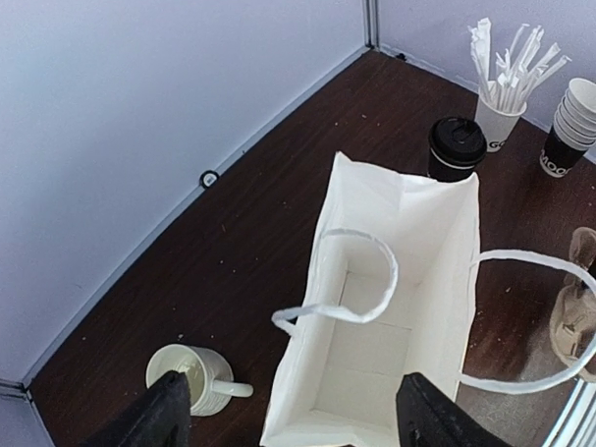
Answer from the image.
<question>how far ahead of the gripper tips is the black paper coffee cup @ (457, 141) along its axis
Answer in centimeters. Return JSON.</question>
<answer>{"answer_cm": 36.0}</answer>
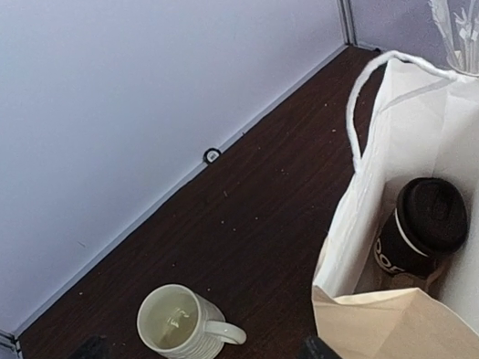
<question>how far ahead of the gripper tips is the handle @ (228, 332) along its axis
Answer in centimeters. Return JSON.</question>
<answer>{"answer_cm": 17.5}</answer>
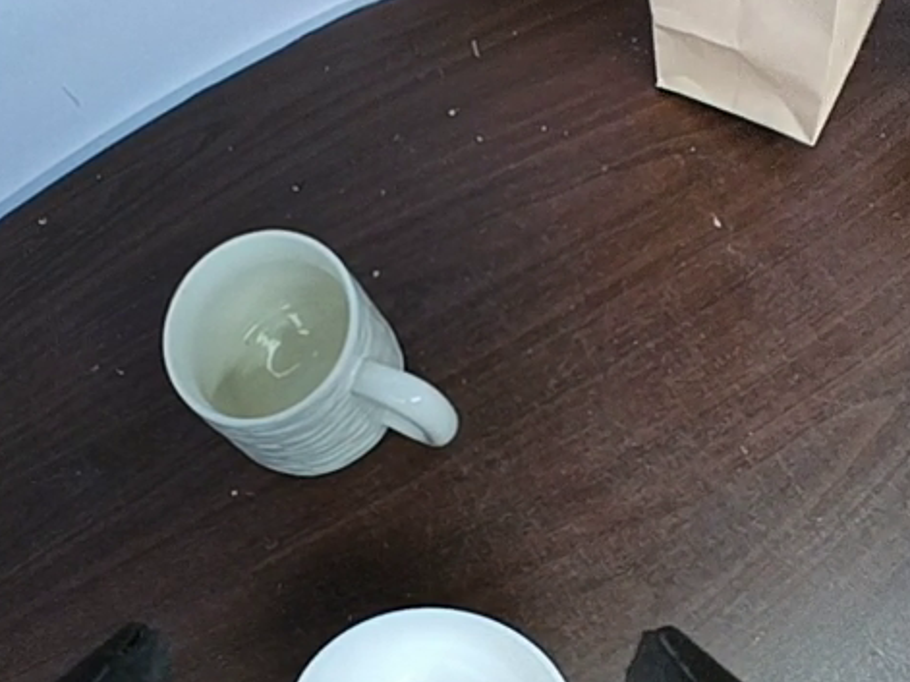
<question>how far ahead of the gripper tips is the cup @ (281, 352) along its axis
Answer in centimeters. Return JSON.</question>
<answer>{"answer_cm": 24.4}</answer>
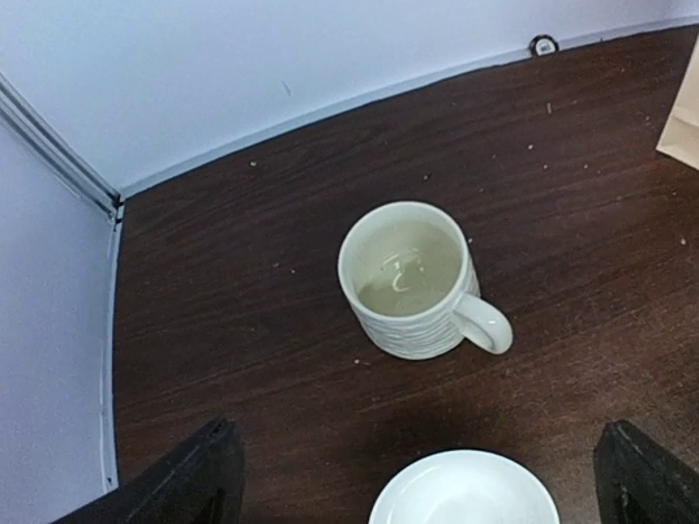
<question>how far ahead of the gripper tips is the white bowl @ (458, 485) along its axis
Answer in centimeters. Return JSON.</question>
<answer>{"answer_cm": 10.2}</answer>
